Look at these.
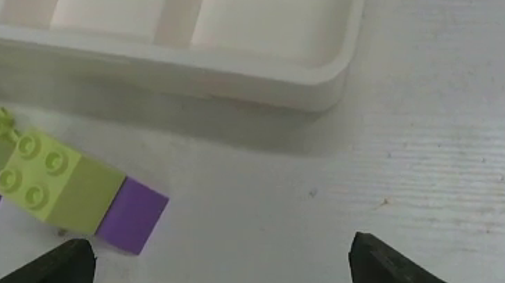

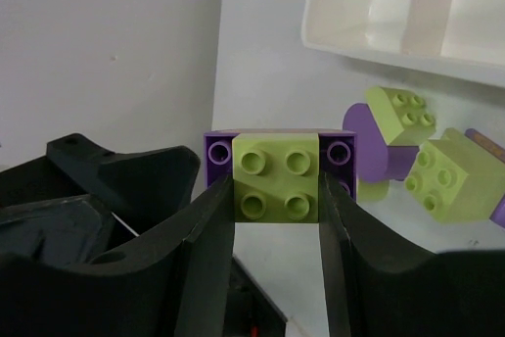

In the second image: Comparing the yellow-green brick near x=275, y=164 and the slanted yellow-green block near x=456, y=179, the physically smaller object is the yellow-green brick.
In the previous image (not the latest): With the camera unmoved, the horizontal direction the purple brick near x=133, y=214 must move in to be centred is right.
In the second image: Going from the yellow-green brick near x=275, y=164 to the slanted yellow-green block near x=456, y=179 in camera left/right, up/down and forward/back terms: 8.5 cm right, 1.1 cm down and 4.5 cm forward.
